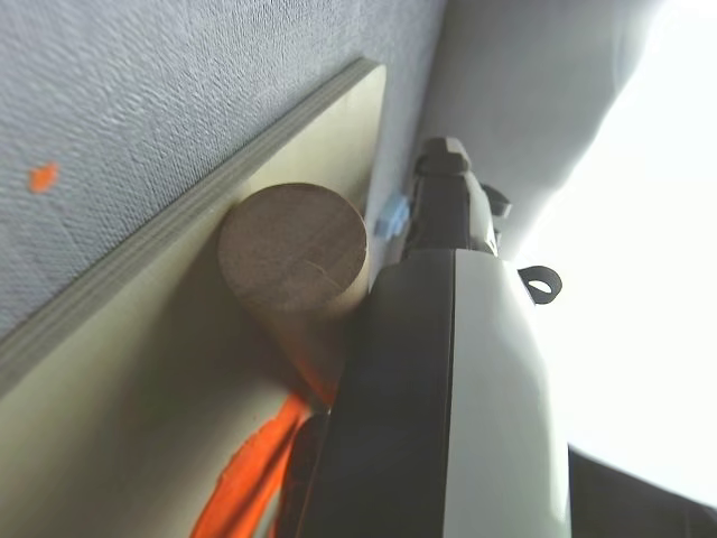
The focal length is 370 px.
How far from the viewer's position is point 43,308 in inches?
2.34

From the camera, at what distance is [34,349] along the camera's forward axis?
5.6 centimetres

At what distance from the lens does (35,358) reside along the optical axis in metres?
0.055
